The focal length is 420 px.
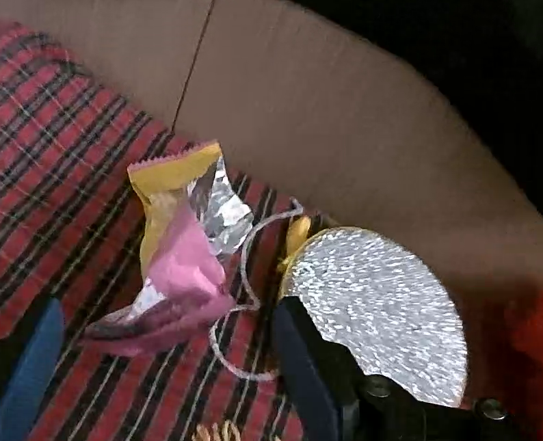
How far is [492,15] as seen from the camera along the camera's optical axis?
125 mm

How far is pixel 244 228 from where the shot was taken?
0.18 m

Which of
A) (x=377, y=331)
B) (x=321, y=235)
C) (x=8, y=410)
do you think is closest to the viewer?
(x=8, y=410)

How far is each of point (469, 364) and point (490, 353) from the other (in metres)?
0.03

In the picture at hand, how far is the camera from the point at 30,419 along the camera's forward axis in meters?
0.07

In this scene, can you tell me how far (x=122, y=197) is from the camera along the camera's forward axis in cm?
18.3

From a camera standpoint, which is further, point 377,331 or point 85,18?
point 85,18

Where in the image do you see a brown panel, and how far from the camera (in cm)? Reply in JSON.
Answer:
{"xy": [336, 139], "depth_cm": 21.4}

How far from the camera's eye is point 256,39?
0.19 m

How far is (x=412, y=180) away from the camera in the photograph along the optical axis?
217 mm

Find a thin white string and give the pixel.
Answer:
(243, 276)

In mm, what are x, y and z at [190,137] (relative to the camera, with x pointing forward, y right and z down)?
(233, -45, -47)

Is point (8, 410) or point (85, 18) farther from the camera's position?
point (85, 18)

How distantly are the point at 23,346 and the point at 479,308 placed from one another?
252mm

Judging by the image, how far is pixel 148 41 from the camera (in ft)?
0.66

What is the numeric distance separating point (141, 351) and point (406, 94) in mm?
161

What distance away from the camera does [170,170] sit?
0.602 feet

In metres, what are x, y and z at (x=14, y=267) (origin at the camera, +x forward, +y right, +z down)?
(0.136, -0.095, 0.019)

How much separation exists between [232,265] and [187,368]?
0.178 feet
